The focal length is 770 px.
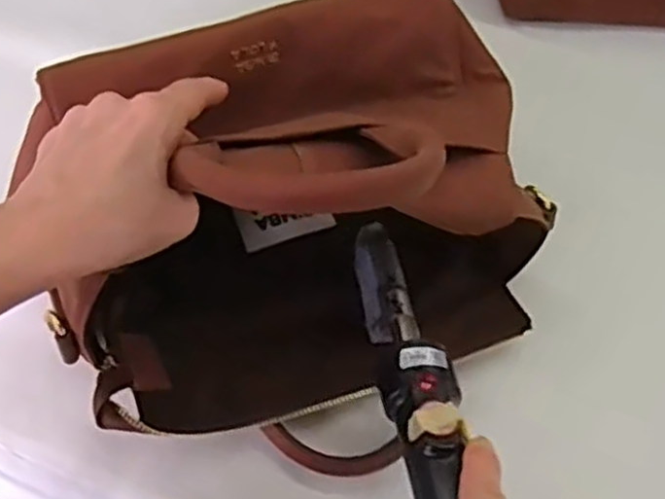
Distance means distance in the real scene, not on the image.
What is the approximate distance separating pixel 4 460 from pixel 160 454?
0.092 m

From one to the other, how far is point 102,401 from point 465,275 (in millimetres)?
223

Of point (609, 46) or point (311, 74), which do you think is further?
point (609, 46)

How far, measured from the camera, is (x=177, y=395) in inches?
16.27

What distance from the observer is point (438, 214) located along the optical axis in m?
0.407

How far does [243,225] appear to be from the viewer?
1.579ft

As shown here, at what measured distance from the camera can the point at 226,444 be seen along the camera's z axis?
41.9 centimetres

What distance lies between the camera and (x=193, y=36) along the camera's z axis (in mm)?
416

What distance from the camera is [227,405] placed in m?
0.421

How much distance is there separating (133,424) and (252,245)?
0.139 meters

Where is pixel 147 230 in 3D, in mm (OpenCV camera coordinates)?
(-77, -8, 315)

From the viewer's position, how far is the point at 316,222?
0.491 metres

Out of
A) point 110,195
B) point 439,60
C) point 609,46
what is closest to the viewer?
point 110,195

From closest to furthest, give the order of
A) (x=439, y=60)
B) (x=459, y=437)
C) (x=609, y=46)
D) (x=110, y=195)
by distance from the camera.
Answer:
(x=110, y=195) < (x=459, y=437) < (x=439, y=60) < (x=609, y=46)

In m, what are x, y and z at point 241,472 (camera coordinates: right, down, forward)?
(-0.050, 0.120, 0.421)

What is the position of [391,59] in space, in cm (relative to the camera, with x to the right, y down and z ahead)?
(3.4, -11.0, 44.8)

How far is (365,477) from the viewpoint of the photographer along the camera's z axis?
16.67 inches

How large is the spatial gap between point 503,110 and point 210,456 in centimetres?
25.6

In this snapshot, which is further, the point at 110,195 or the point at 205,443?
the point at 205,443

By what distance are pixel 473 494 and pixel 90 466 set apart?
0.694 ft

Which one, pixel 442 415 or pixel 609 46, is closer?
pixel 442 415

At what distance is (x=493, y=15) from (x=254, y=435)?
0.375m

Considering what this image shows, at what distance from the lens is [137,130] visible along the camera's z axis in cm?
31.4
